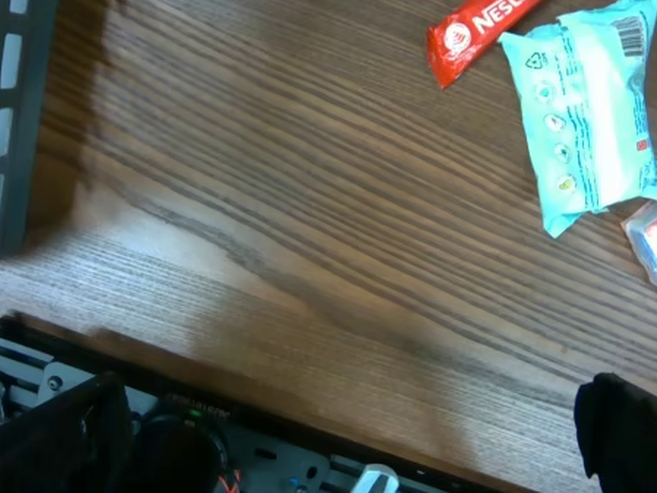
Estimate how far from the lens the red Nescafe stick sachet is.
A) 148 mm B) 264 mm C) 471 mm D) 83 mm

B

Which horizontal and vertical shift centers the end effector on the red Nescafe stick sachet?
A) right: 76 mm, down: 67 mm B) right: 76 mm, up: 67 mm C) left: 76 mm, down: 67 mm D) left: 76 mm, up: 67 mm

B

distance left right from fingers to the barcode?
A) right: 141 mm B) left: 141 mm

A

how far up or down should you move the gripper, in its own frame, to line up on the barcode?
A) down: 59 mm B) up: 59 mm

B

